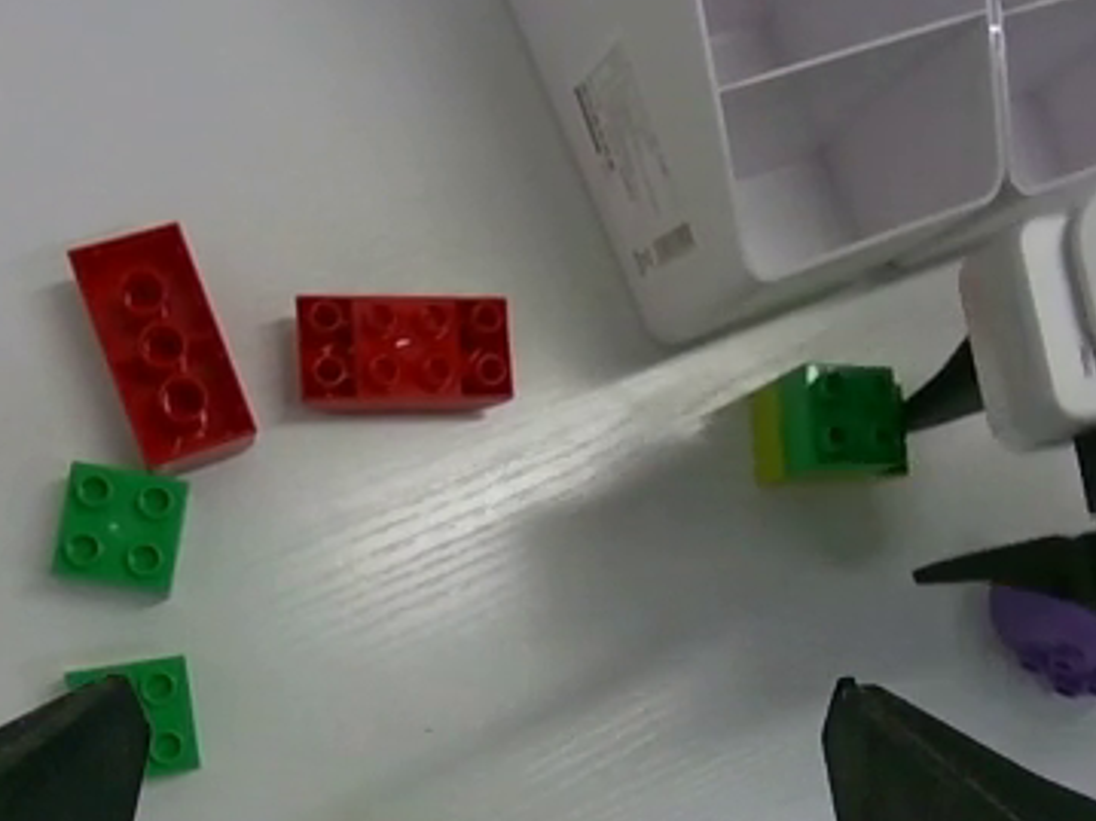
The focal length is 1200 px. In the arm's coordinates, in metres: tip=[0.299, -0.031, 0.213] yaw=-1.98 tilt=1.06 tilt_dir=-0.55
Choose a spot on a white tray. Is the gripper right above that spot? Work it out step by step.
White tray: at (615, 105)
Going straight down, the gripper lands at: (333, 745)
Gap right in the image ≈ 0.074 m
Gap up in the image ≈ 0.188 m
Image right, in the arm's axes = (cos(yaw), sin(yaw)) = (cos(-1.98), sin(-1.98)) = (-0.398, -0.917)
Image up, in the arm's axes = (-sin(yaw), cos(yaw)) = (0.917, -0.398)
Move = gap right * image right + gap up * image up = 0.074 * (-0.398, -0.917) + 0.188 * (0.917, -0.398) = (0.143, -0.143) m
New position = tip + move = (0.299, -0.031) + (0.143, -0.143) = (0.442, -0.174) m
Distance to move = sqrt(0.143^2 + (-0.143)^2) = 0.202 m
Lined up (within 0.02 m)? 0.202 >= 0.02, so no
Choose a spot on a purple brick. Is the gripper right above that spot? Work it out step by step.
Purple brick: at (1088, 648)
Going straight down, the gripper lands at: (333, 745)
Gap right in the image ≈ 0.244 m
Gap up in the image ≈ 0.032 m
Image right, in the arm's axes = (cos(yaw), sin(yaw)) = (cos(-1.98), sin(-1.98)) = (-0.398, -0.917)
Image up, in the arm's axes = (-sin(yaw), cos(yaw)) = (0.917, -0.398)
Move = gap right * image right + gap up * image up = 0.244 * (-0.398, -0.917) + 0.032 * (0.917, -0.398) = (-0.068, -0.236) m
New position = tip + move = (0.299, -0.031) + (-0.068, -0.236) = (0.231, -0.267) m
Distance to move = sqrt((-0.068)^2 + (-0.236)^2) = 0.246 m
Lined up (within 0.02 m)? 0.246 >= 0.02, so no
